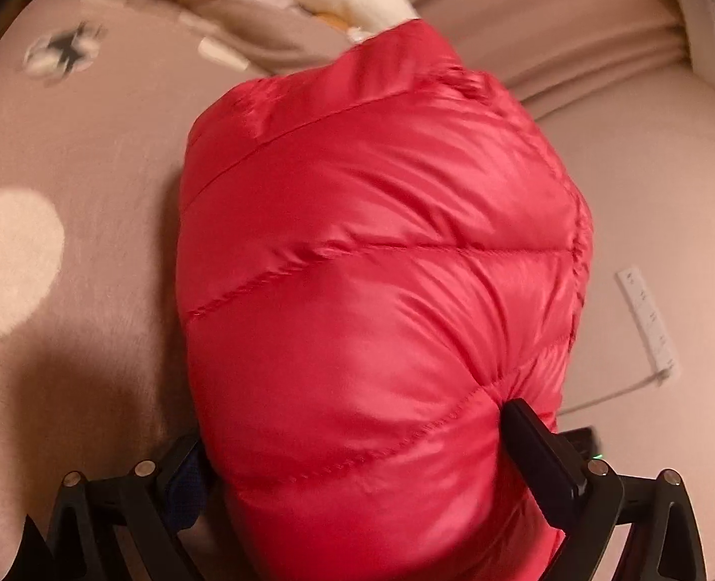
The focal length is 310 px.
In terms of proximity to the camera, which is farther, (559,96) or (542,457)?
(559,96)

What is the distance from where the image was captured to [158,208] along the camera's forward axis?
144 mm

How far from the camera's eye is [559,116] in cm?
111.6

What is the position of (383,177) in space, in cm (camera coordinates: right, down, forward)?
(0.6, -2.8, 7.3)

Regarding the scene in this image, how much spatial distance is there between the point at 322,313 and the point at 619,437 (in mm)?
1024

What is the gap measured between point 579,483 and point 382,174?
94 mm

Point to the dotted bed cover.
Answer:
(74, 171)

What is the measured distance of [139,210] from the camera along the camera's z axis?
0.437ft

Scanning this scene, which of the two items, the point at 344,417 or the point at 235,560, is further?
the point at 235,560

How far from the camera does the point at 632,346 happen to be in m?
0.65

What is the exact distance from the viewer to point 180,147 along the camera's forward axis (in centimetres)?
17.4

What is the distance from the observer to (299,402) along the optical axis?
63mm

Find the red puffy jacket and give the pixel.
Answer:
[375, 296]

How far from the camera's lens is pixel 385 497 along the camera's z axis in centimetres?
6.0

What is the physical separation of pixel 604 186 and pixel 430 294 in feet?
4.32

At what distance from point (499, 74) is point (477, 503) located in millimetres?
1449

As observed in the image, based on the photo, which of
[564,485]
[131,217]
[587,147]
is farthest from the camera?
[587,147]

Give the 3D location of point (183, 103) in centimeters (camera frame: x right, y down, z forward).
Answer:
(-14.4, -15.7, 19.2)

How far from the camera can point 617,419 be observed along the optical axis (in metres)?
0.61
